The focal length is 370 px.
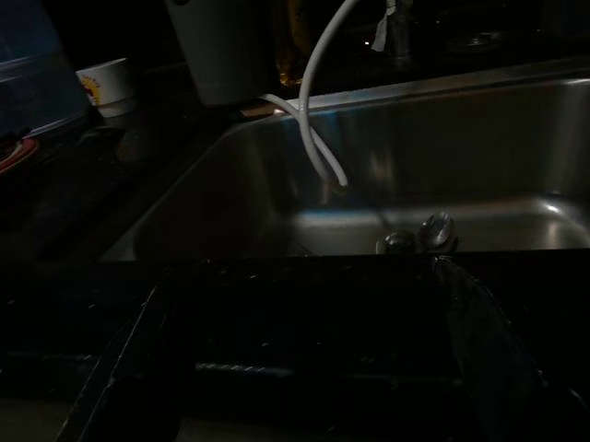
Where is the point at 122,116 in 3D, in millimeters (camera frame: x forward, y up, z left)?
(631, 166, 296)

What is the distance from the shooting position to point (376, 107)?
20.45 inches

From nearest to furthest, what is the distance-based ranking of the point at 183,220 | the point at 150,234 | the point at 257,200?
the point at 150,234
the point at 183,220
the point at 257,200

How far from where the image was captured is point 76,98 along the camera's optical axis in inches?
25.75

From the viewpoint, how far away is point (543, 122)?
0.472 meters

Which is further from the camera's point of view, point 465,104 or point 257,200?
point 257,200

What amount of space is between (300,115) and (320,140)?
13.7 centimetres

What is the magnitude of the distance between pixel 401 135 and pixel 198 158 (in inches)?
11.21

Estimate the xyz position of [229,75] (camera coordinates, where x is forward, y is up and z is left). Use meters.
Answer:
(0.523, 0.195, 0.094)

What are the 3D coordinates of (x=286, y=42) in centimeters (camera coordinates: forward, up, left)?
(54.1, 25.0, 1.3)

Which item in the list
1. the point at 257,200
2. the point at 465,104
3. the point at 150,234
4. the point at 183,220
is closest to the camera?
the point at 150,234

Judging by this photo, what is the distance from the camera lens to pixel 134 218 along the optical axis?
1.165 ft

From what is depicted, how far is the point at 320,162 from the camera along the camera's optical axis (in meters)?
0.408

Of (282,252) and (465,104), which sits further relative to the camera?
(282,252)

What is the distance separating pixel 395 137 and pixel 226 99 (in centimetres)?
25.3

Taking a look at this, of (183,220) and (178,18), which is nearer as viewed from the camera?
(183,220)

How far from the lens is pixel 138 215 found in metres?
0.360

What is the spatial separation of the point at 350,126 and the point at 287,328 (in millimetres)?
458

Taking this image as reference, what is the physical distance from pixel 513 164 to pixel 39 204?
56.7 centimetres

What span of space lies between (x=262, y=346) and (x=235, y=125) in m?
0.486

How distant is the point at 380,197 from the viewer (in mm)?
584

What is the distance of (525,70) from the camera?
1.549ft

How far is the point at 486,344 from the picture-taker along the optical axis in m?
0.075
